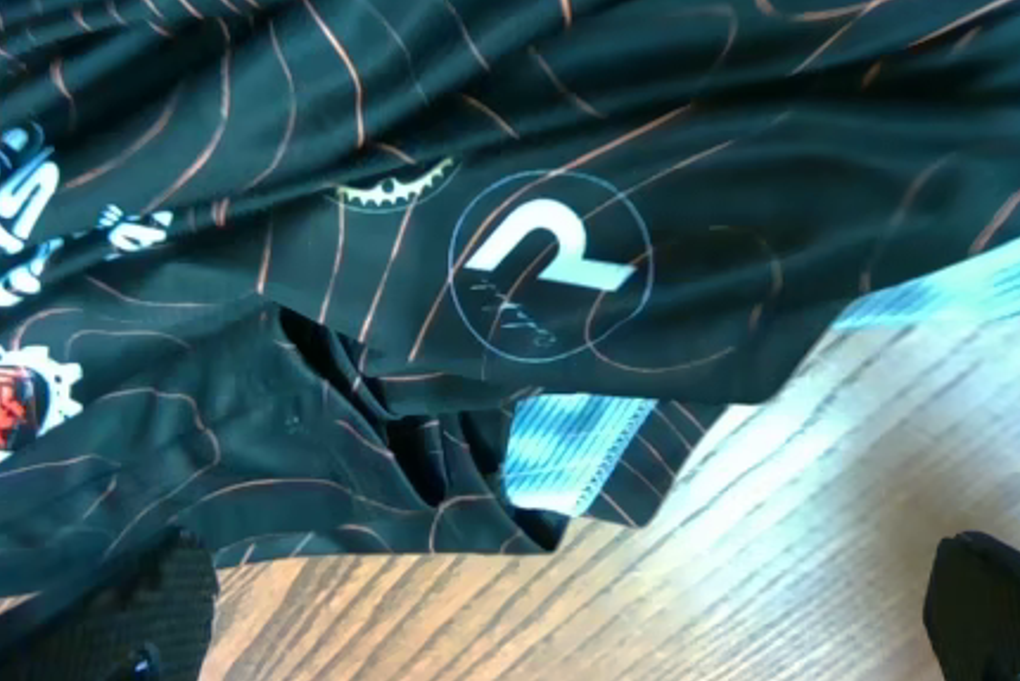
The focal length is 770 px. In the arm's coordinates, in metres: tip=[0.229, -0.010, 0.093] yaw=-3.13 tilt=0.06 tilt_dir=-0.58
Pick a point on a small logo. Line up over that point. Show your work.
Small logo: pixel (553, 281)
Going straight down, the gripper lands at: (589, 302)
Offset right in the image: about -0.008 m
Offset up in the image: about 0.004 m
Image right, in the arm's axes = (cos(yaw), sin(yaw)) = (cos(-3.13), sin(-3.13)) = (-1.000, -0.012)
Image up, in the arm's axes = (-sin(yaw), cos(yaw)) = (0.012, -1.000)
Move = offset right * image right + offset up * image up = -0.008 * (-1.000, -0.012) + 0.004 * (0.012, -1.000) = (0.008, -0.004) m
Target = tip + move = (0.229, -0.010) + (0.008, -0.004) = (0.237, -0.014) m
Distance to move = sqrt(0.008^2 + (-0.004)^2) = 0.009 m
Lined up already (within 0.02 m)? 0.009 < 0.02, so yes
